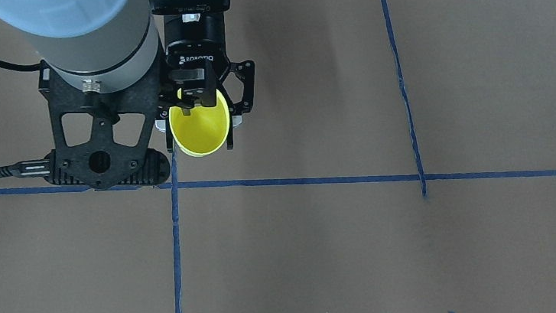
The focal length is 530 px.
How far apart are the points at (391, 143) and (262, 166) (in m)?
0.223
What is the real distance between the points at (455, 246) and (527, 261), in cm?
11.1
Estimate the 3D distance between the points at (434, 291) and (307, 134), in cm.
30.4
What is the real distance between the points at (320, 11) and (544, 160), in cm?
45.5
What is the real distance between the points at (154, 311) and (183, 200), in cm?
16.9
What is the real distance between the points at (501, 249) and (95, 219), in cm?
62.6
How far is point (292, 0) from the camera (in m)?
0.992
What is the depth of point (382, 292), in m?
0.780
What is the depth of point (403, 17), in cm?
98.9
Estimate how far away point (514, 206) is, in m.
0.846
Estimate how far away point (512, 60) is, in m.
0.962
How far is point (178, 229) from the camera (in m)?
0.808
